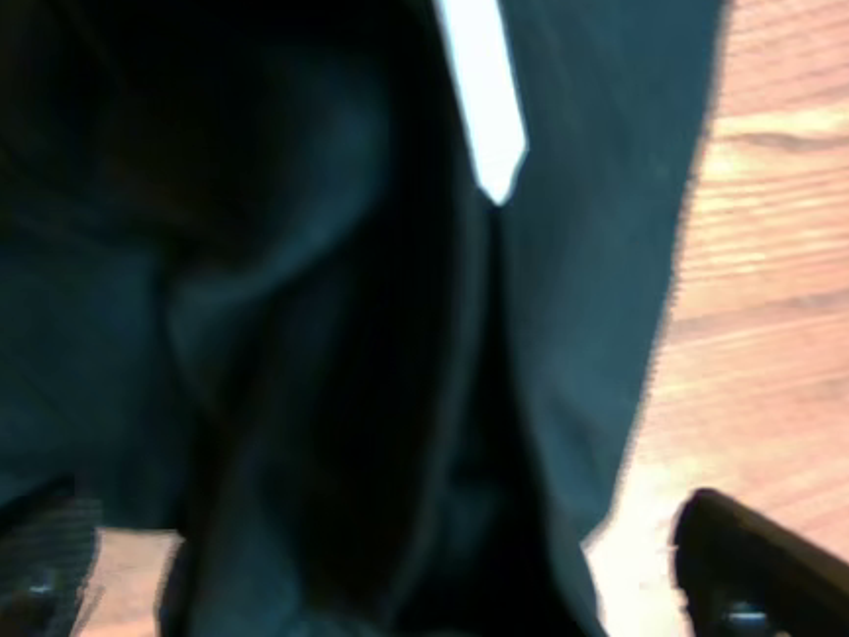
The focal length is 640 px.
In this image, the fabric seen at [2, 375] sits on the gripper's left.
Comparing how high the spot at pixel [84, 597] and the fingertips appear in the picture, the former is lower.
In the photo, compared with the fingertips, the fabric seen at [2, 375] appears higher.
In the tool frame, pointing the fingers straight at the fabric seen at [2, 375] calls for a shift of 115mm left and 35mm down.
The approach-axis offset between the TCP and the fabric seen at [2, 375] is 87mm.
